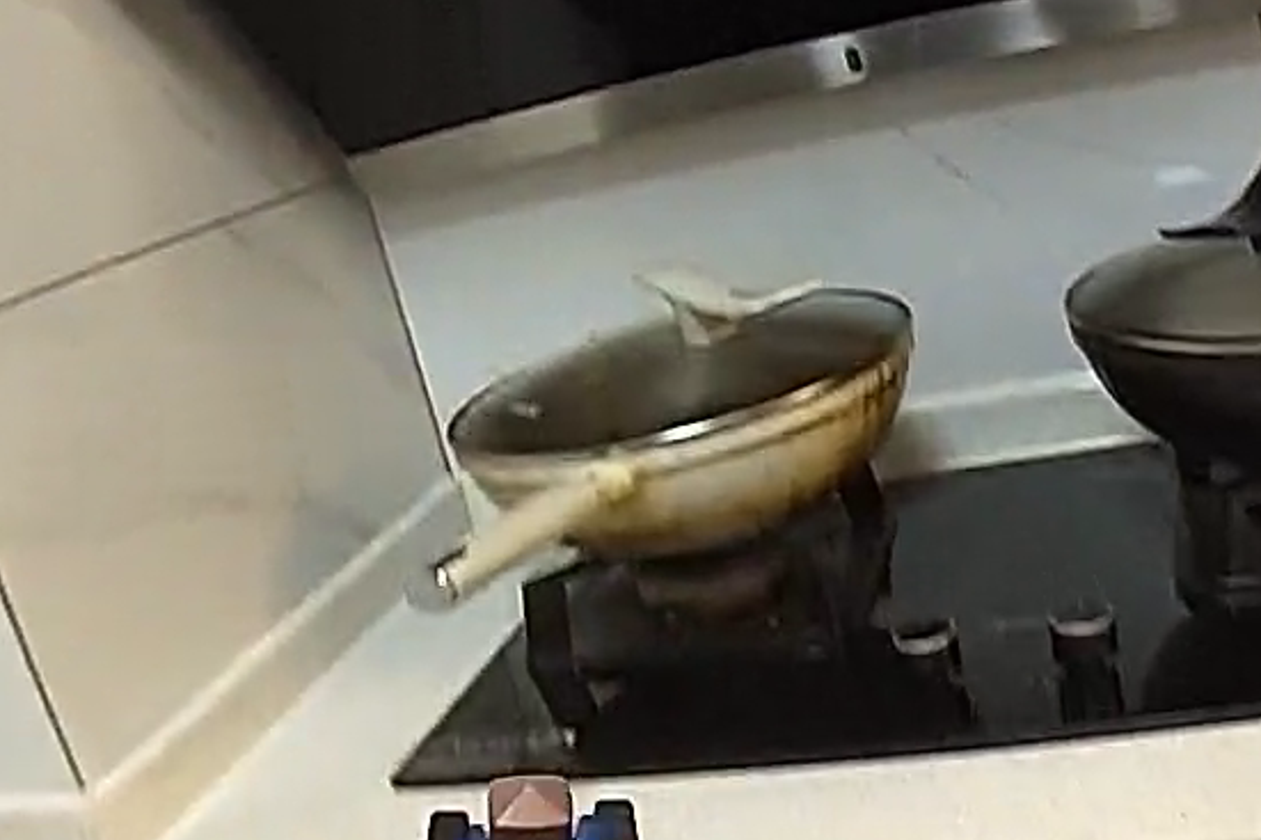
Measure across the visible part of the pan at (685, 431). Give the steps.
Physical span: about 29.5 cm
Edges: (455, 457), (906, 368)
Apparent span = sqrt((906 - 455)^2 + (457 - 368)^2) = 460 px
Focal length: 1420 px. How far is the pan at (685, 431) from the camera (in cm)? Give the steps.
Distance from the camera = focal length * physical span / apparent span = 1420 * 29.5 / 460 = 91.1 cm
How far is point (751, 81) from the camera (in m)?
1.073
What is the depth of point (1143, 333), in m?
0.760
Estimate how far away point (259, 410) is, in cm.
109.9
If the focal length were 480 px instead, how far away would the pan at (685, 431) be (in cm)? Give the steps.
Distance from the camera = focal length * physical span / apparent span = 480 * 29.5 / 460 = 30.8 cm
